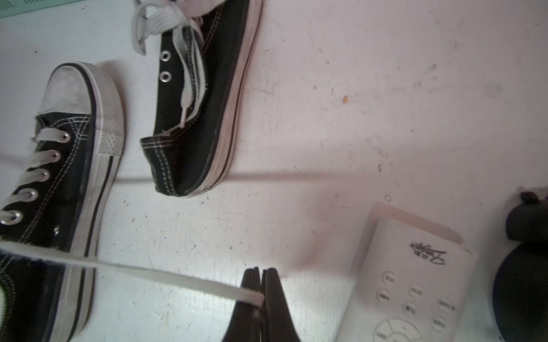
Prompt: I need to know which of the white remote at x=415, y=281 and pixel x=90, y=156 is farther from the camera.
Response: pixel x=90, y=156

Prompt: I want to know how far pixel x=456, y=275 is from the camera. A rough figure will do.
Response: 11 cm

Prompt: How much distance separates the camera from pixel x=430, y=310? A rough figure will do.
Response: 12 cm

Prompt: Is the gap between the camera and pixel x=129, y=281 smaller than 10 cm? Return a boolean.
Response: false

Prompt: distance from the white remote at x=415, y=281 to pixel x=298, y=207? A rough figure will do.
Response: 8 cm

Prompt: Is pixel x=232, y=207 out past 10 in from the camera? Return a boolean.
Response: false

